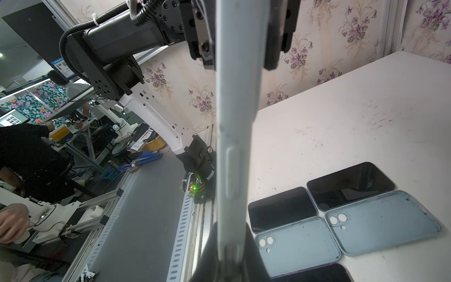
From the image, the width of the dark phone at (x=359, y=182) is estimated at seven centimetres.
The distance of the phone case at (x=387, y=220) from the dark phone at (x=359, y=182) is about eight centimetres.
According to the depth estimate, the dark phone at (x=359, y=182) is thirty-four centimetres from the camera.
